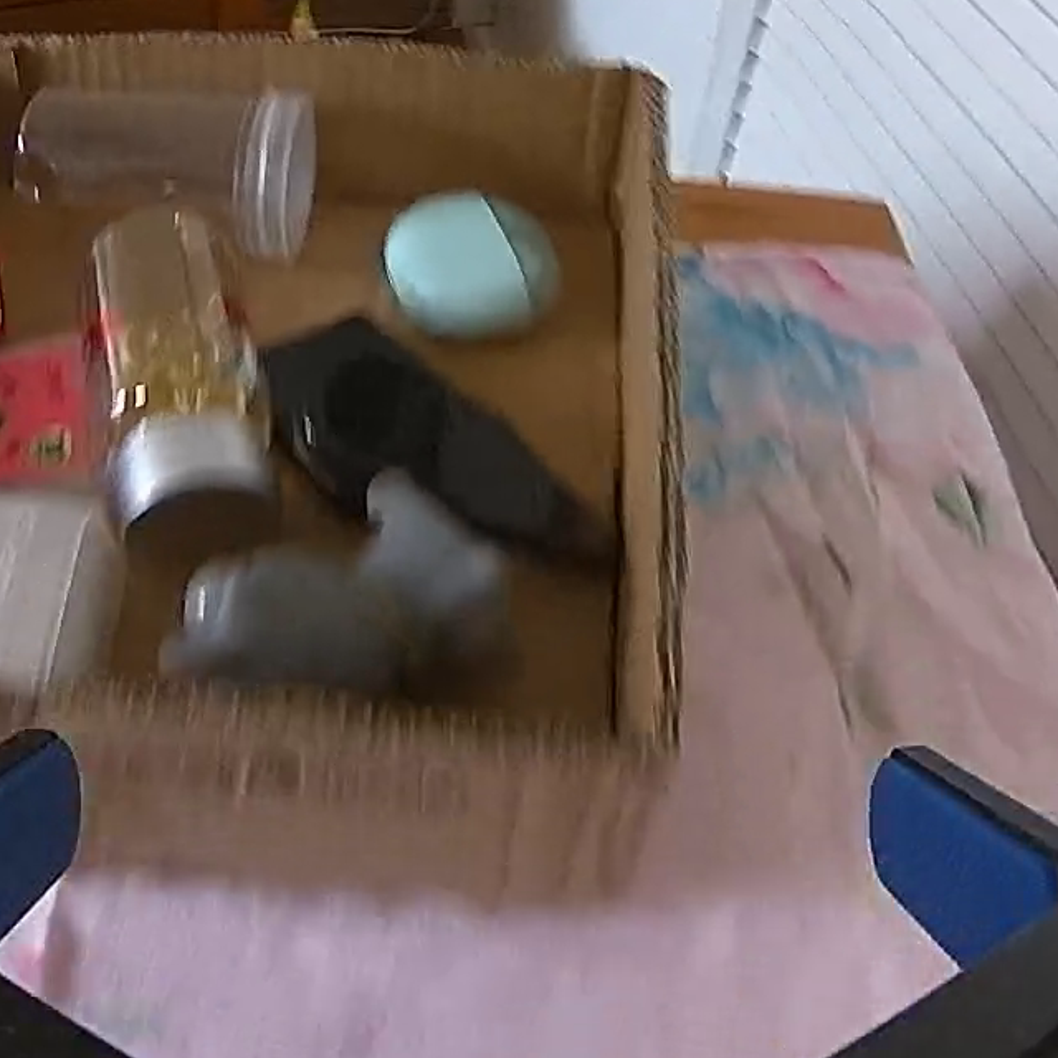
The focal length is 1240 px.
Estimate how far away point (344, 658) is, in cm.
24.5
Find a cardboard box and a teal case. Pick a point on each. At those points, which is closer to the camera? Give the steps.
Cardboard box: pixel (652, 407), depth ~ 27.7 cm
Teal case: pixel (467, 266), depth ~ 35.9 cm
Compare the depths: 27.7 < 35.9
Answer: cardboard box
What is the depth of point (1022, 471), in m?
0.540
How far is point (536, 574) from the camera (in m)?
0.307
